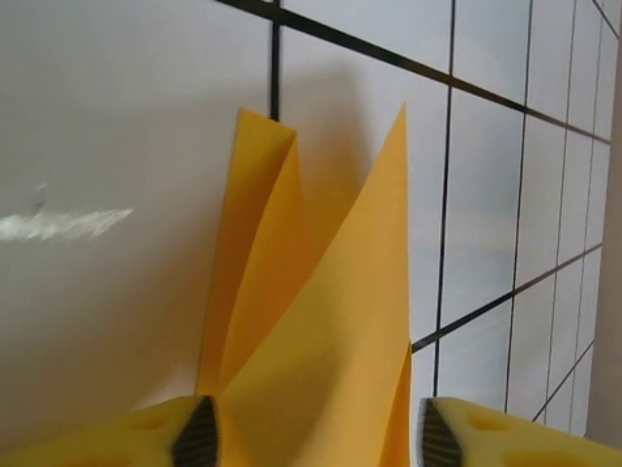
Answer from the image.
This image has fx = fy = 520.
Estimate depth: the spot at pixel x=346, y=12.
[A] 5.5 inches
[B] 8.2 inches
A
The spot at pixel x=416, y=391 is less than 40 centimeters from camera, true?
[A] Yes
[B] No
A
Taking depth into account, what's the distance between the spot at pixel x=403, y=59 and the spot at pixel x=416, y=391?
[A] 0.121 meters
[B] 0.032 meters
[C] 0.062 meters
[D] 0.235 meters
A
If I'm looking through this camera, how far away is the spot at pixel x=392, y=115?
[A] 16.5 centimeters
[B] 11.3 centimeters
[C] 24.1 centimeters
A
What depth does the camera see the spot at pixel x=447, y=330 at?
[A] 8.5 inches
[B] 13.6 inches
A
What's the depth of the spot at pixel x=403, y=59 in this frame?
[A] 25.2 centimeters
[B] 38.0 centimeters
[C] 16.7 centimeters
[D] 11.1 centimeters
C
